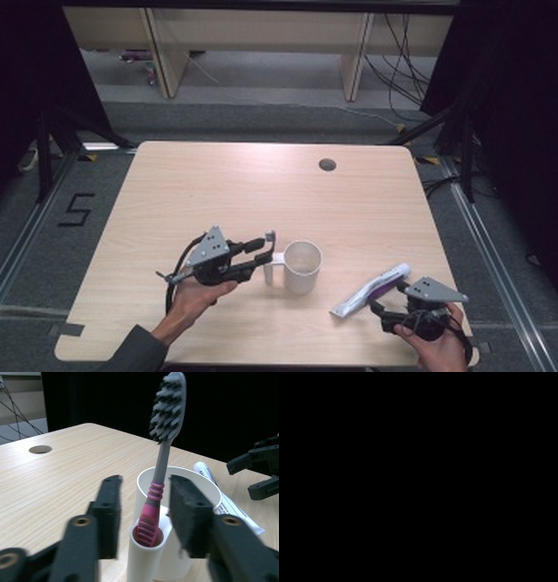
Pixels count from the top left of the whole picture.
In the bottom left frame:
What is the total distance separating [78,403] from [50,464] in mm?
1026

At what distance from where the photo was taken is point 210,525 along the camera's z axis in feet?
0.25

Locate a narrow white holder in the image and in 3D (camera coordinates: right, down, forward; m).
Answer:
[144,556], at (0.003, 0.047, 0.113)

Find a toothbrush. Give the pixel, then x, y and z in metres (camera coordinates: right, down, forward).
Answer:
[163,459], at (0.011, -0.008, 0.091)

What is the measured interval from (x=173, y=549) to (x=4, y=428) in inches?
68.75

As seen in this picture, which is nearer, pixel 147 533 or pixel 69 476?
pixel 147 533

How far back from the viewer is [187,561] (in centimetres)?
18.4

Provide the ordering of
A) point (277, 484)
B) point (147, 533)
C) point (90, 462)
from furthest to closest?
point (90, 462), point (277, 484), point (147, 533)

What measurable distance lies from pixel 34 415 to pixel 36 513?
1662 millimetres

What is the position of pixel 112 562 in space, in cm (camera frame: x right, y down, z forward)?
(-3.0, 9.4, 20.7)

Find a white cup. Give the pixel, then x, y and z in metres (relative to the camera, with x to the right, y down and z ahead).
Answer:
[202, 482], at (0.064, 0.006, 0.194)

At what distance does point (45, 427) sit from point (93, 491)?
1701mm

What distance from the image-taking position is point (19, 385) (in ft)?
4.65

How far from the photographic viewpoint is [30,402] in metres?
1.54

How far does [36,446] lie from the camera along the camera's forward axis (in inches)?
17.06

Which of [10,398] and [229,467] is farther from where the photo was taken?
[10,398]

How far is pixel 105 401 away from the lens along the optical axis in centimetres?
113.4

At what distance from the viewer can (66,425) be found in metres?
1.37

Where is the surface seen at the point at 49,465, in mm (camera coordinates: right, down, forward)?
(-181, -24, 370)

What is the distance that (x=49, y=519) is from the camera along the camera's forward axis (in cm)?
24.8
